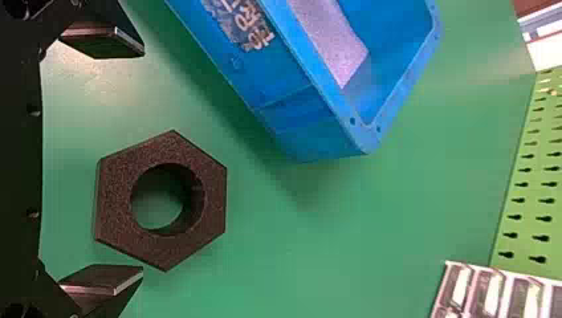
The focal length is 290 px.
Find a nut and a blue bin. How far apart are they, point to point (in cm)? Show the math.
Nut: pixel (115, 199), depth ≈ 17.8 cm
Blue bin: pixel (292, 110), depth ≈ 25.5 cm
Offset across the image ≈ 13.2 cm
Depth offset = 25.5 − 17.8 = 7.7 cm
Straight-line distance = √(offset across the image² + depth offset²) = √(13.2² + 7.7²) = 15.3 cm
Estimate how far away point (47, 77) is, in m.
0.201
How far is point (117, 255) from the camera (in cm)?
21.5
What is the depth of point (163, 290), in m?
0.231
